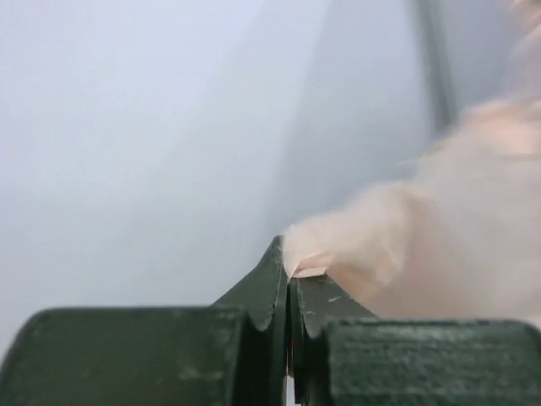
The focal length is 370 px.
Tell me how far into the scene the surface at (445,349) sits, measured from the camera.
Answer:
approx. 1.2 in
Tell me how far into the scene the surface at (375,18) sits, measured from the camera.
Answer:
approx. 29.6 in
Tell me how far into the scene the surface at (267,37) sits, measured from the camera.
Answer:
approx. 24.7 in
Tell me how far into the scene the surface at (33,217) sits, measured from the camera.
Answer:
approx. 19.3 in
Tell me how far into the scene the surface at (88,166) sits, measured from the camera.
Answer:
approx. 20.4 in
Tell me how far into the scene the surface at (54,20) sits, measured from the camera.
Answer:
approx. 18.7 in
